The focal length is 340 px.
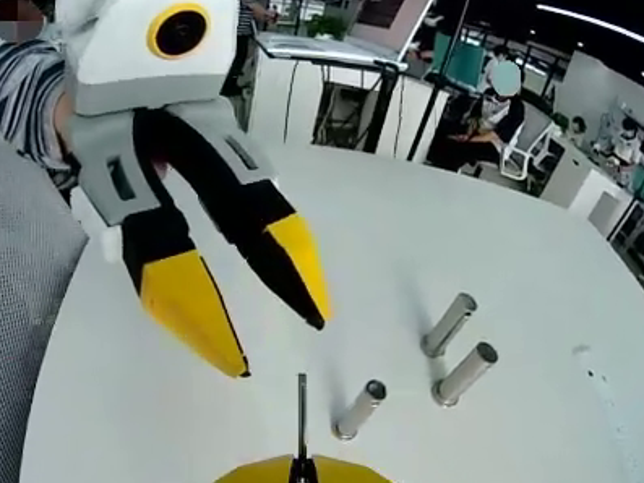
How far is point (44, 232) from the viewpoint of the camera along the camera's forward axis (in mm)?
247

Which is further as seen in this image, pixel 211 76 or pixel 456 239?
pixel 456 239

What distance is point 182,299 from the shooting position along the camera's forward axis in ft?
0.33

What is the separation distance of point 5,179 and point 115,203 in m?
0.23

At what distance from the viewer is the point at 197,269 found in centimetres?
11.0

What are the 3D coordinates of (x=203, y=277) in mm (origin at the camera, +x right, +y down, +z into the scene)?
(-39, 12, 109)

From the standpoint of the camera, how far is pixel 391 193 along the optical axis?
51.3 centimetres

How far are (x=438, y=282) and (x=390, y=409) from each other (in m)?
0.18

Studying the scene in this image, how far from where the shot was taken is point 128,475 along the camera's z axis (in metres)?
0.15

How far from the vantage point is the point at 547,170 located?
10.168ft

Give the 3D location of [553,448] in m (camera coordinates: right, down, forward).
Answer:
(0.231, 0.178, 0.228)

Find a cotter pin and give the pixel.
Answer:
(302,409)

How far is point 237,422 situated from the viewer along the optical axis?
7.81 inches

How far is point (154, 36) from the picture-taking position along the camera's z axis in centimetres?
10.8

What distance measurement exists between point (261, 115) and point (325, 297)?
2084 mm

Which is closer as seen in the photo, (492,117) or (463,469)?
(463,469)

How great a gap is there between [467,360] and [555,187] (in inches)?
141.38

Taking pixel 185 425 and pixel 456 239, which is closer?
pixel 185 425
